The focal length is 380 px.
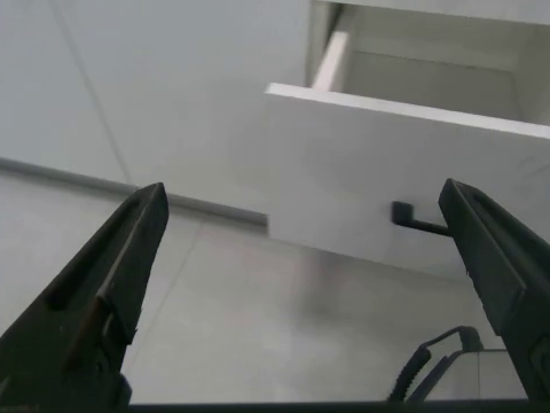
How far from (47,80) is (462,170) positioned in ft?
2.159

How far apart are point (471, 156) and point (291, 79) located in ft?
0.944

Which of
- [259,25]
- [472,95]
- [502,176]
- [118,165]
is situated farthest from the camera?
[118,165]

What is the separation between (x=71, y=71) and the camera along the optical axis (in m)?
0.606

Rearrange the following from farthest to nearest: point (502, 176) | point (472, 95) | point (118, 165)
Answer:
point (118, 165), point (472, 95), point (502, 176)

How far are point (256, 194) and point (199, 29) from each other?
1.004 feet

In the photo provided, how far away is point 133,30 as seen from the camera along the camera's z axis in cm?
52.2

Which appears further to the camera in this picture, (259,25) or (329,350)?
(329,350)

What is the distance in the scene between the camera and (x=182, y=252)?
2.424 ft

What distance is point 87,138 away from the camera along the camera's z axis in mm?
715

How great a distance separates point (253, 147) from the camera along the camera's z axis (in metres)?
0.621

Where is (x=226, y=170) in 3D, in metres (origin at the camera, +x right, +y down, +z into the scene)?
(-0.089, -0.065, 0.680)

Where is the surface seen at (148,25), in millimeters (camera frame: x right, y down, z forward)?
(-173, -246, 511)

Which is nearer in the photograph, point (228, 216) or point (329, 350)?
point (329, 350)

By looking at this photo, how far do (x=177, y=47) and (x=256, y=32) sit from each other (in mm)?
121

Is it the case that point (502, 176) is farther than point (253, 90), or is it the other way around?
point (253, 90)

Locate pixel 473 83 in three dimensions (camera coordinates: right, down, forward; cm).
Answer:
(33.3, -20.7, 62.5)

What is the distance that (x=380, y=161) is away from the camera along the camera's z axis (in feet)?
1.081

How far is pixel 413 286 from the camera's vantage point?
2.350 feet

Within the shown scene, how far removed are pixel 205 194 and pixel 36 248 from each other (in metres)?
0.358

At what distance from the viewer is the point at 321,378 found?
0.609 metres

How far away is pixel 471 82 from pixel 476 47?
0.185ft

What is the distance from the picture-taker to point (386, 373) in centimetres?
61.5
